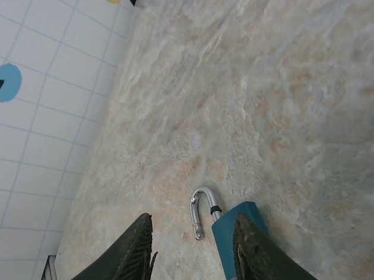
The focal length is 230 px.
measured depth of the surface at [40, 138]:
20.9 inches
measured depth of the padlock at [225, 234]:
5.7 inches
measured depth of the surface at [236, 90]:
7.7 inches
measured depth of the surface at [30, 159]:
20.5 inches
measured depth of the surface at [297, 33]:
6.3 inches
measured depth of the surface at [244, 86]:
7.4 inches
